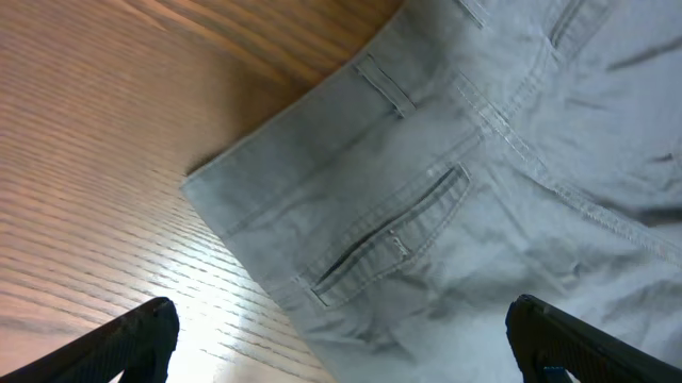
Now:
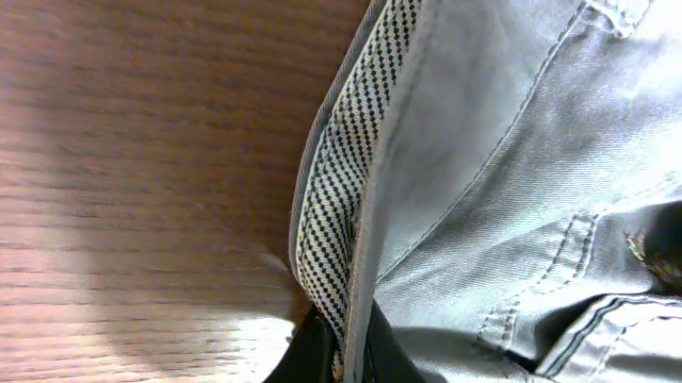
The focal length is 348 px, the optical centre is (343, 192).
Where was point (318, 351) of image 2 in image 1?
on the gripper
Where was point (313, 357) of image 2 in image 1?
on the gripper
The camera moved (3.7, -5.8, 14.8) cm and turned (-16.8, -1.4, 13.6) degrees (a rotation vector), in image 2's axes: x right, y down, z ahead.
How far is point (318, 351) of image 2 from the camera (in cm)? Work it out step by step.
In image 1: it moves with the camera, so can't triangulate
Depth by eye ≈ 6.4 cm
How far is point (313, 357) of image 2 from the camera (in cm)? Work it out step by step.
In image 1: it moves with the camera, so can't triangulate
Depth by eye ≈ 6.1 cm
